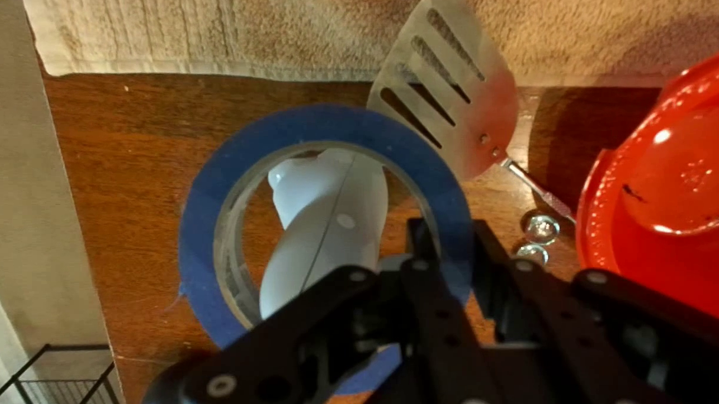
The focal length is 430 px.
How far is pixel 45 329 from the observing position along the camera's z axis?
137.2 centimetres

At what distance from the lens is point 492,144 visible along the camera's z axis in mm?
226

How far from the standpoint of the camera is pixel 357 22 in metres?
0.211

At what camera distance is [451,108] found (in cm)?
21.6

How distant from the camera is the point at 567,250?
25.7 cm

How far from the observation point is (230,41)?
0.733ft

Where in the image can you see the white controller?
(333, 225)

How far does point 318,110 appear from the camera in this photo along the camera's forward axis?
149mm

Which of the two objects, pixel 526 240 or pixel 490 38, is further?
pixel 526 240

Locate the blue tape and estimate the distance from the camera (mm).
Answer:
(333, 124), 150 mm

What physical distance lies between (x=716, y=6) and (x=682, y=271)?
13.4 cm

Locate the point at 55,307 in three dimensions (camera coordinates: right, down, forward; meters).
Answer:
(-0.921, 0.320, 1.329)

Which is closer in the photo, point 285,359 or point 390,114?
point 285,359

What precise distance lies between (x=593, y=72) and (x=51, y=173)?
129.1cm

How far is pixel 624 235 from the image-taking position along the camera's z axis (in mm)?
235

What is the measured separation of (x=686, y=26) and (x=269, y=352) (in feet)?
0.758

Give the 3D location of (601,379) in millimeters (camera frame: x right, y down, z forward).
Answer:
(42, 31, 75)

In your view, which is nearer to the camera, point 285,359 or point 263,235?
point 285,359

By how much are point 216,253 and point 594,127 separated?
0.196 meters
